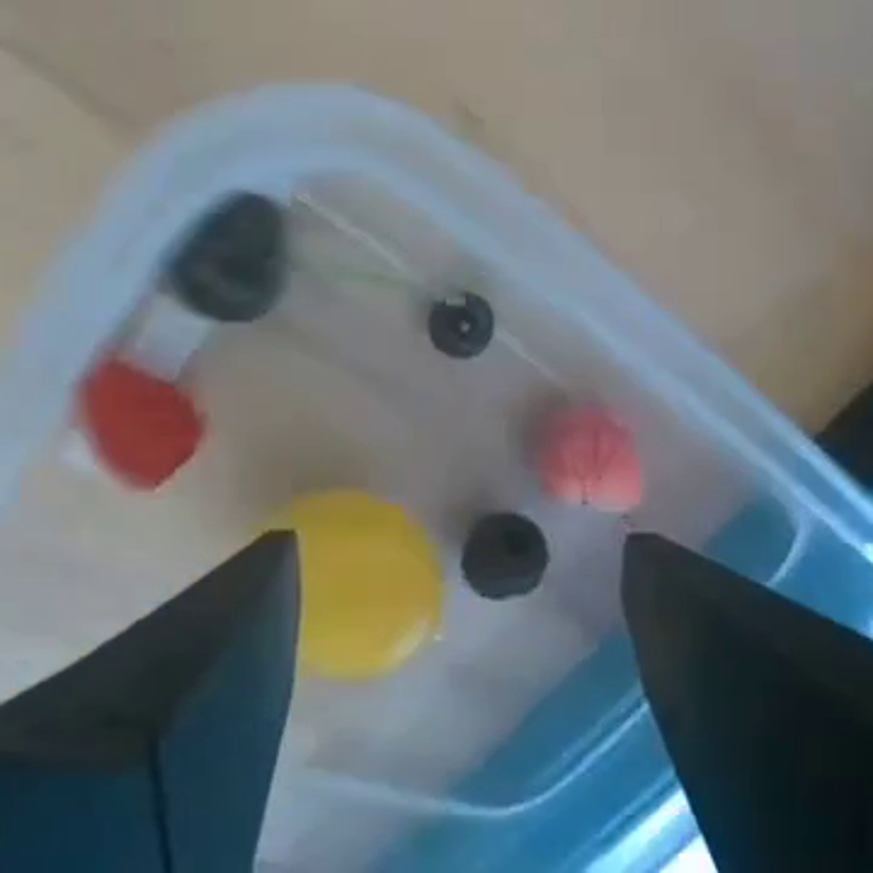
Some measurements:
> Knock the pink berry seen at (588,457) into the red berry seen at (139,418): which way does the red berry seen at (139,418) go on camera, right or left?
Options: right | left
left
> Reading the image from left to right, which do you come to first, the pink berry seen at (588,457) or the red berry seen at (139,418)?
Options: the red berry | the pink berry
the red berry
